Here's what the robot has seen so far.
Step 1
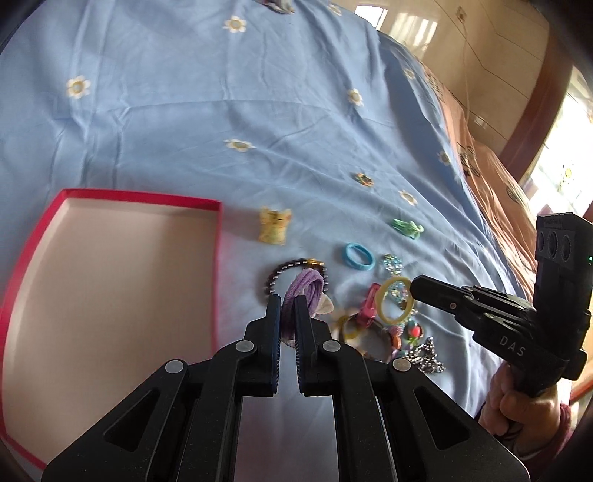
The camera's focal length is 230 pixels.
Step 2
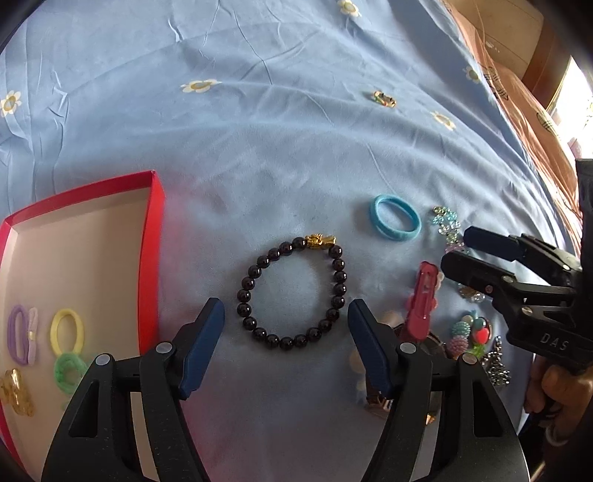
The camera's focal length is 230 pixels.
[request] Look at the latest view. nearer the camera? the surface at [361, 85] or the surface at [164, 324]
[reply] the surface at [164, 324]
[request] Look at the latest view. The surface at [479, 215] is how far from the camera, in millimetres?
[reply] 161 millimetres
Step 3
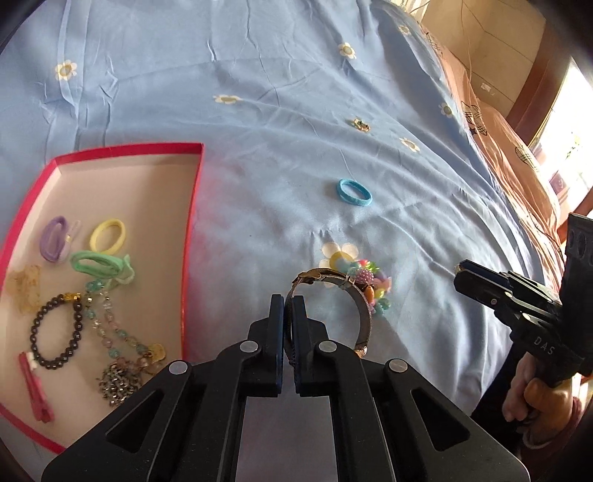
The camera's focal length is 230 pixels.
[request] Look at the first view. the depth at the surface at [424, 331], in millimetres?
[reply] 215 millimetres
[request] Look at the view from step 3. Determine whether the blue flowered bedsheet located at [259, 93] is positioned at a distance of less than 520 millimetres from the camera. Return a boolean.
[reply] true
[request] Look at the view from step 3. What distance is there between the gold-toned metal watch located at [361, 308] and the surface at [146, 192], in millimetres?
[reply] 212 millimetres
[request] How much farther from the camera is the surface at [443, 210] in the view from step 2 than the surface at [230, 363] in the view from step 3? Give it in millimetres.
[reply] 89 millimetres
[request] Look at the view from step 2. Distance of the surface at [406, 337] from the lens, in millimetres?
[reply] 103 millimetres
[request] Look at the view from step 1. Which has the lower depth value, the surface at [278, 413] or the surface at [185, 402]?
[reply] the surface at [185, 402]
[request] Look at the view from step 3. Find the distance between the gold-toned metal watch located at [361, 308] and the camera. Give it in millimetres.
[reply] 135 millimetres
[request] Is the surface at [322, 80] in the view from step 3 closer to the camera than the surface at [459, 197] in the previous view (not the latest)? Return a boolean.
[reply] false
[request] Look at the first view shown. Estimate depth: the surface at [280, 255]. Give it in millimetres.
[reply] 238 millimetres
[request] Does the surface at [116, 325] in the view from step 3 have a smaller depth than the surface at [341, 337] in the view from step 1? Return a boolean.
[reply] true
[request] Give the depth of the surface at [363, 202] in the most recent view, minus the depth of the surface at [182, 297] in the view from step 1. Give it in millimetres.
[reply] 48 millimetres
